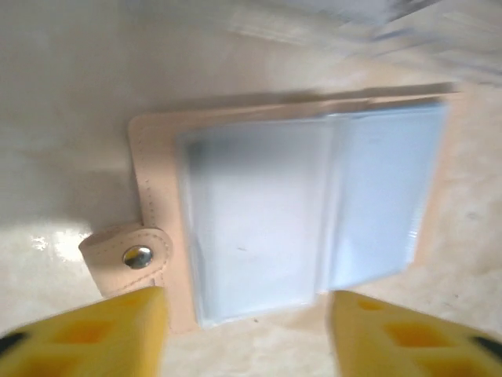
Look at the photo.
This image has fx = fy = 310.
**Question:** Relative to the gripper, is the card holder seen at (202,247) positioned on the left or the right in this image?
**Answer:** left

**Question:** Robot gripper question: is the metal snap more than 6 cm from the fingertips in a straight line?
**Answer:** no

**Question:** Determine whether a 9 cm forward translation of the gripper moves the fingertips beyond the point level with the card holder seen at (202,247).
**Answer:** yes

